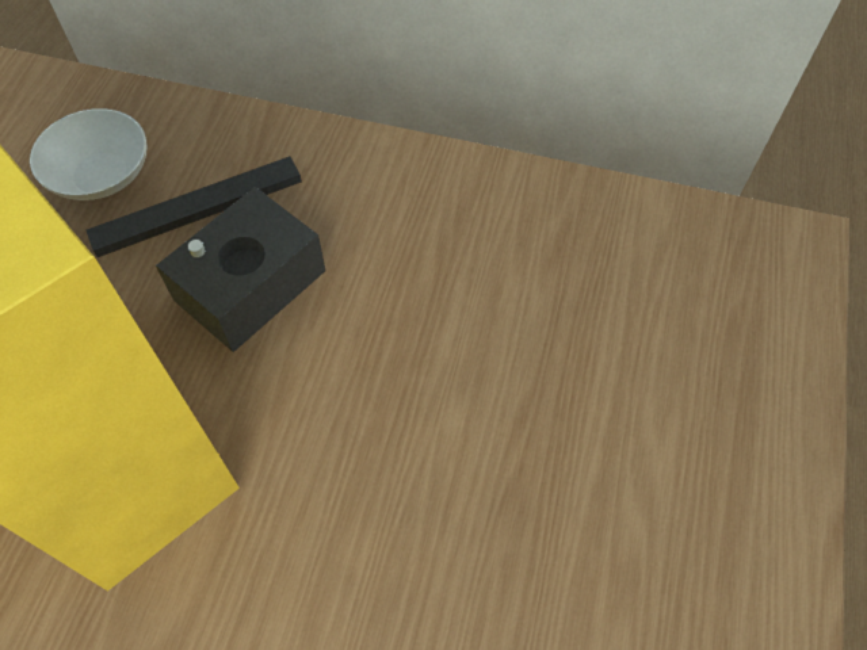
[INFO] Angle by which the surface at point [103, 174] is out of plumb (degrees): 90°
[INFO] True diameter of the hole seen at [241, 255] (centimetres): 3.2 cm
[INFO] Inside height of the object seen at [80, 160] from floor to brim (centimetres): 2.6 cm
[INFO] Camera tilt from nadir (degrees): 30°
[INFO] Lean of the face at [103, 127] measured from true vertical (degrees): 40°
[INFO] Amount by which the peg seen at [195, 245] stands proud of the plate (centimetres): 0.7 cm
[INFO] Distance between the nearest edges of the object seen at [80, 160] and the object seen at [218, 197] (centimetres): 1.8 cm
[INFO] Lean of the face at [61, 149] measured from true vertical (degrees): 45°
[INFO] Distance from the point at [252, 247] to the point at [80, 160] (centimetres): 19.0 cm
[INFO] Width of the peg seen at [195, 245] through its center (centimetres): 0.9 cm
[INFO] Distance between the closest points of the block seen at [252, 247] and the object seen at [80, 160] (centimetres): 9.1 cm
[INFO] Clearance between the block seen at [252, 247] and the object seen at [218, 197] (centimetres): 2.7 cm
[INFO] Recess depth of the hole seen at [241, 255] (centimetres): 1.5 cm
